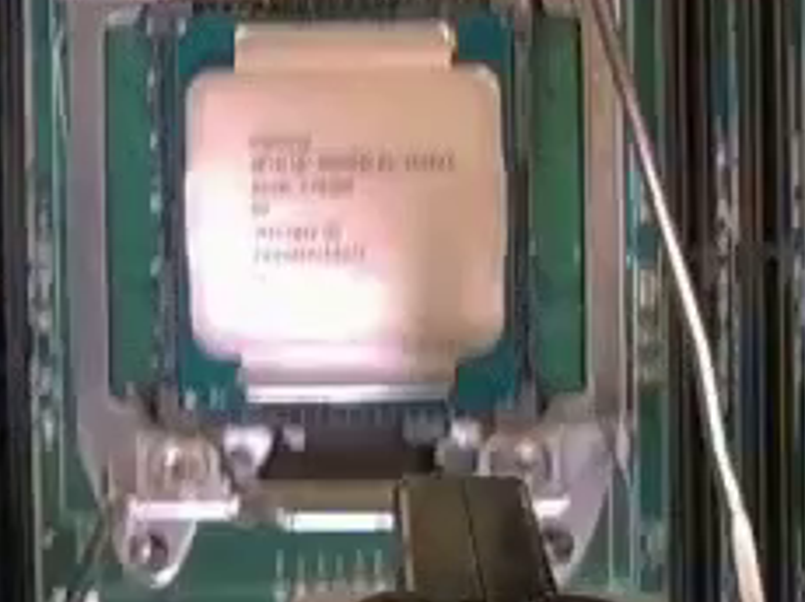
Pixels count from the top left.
**Could a parallel gripper set to 83 mm close around the small silver-topped chip seen at column 341, row 152? True or false?**
True.

**What's the range from the camera to the small silver-topped chip seen at column 341, row 152? In mm, please.**
182

